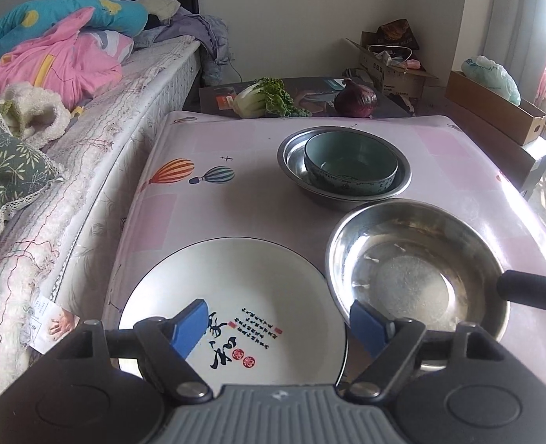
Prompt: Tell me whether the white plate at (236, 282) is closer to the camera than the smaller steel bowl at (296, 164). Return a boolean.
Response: True

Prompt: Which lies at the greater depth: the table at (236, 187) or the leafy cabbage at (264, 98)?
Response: The leafy cabbage.

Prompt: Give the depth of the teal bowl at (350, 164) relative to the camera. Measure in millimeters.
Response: 381 mm.

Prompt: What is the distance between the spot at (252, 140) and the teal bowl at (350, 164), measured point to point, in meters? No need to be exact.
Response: 0.17 m.

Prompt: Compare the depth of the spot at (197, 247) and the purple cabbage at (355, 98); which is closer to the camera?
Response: The spot at (197, 247).

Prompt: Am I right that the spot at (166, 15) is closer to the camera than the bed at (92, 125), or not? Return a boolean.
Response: False

